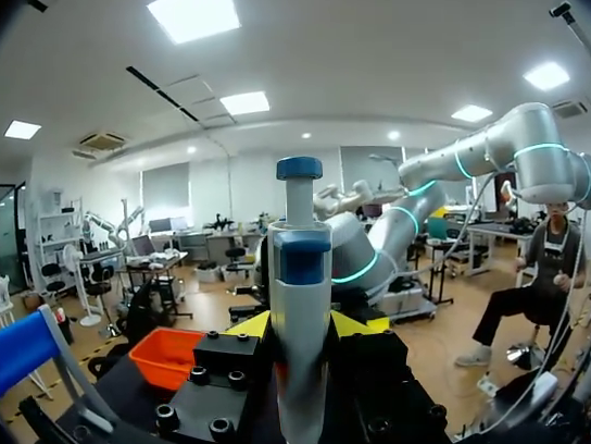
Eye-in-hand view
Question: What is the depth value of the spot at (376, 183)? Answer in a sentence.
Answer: Along the camera's viewing axis, the spot at (376, 183) is 203.8 inches out.

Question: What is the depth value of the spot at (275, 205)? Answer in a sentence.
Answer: Along the camera's viewing axis, the spot at (275, 205) is 202.8 inches out.

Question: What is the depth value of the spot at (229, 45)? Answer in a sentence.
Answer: Along the camera's viewing axis, the spot at (229, 45) is 60.9 inches out.

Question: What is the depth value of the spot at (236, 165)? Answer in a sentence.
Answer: Along the camera's viewing axis, the spot at (236, 165) is 203.0 inches out.

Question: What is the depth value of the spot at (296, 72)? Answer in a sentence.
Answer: Along the camera's viewing axis, the spot at (296, 72) is 85.1 inches out.

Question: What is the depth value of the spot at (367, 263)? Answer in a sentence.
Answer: Along the camera's viewing axis, the spot at (367, 263) is 14.7 inches out.

